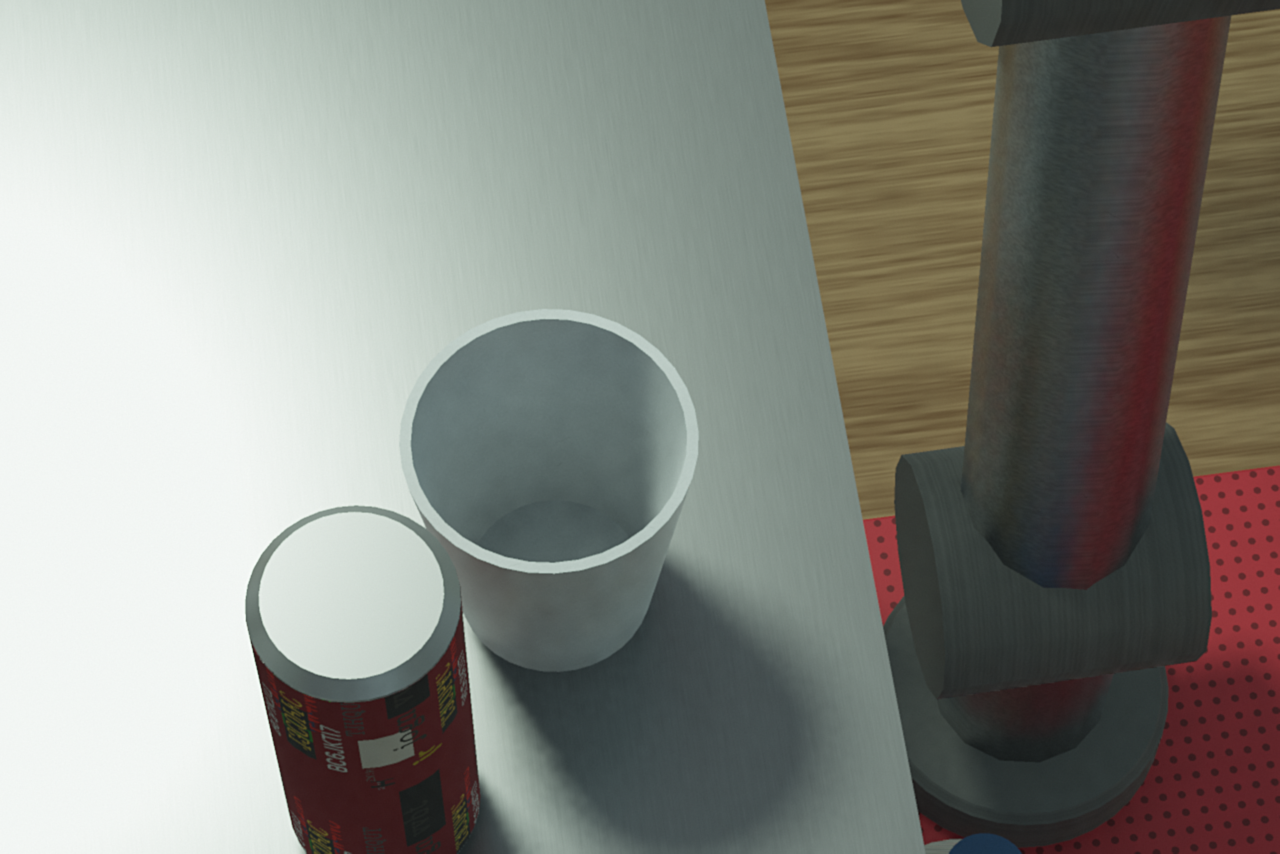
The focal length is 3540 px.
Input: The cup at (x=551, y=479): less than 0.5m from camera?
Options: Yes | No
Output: No
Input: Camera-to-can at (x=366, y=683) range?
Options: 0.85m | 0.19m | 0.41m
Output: 0.85m
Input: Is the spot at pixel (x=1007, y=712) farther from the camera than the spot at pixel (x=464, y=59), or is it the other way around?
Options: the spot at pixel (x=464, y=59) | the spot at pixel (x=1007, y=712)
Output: the spot at pixel (x=1007, y=712)
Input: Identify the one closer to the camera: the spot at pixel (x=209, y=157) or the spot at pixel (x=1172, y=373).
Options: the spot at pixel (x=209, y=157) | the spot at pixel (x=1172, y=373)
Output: the spot at pixel (x=209, y=157)
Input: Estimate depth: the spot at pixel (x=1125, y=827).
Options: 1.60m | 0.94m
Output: 1.60m
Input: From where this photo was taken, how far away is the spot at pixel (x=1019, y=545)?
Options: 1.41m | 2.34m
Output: 1.41m
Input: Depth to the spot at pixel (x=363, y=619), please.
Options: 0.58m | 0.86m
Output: 0.86m
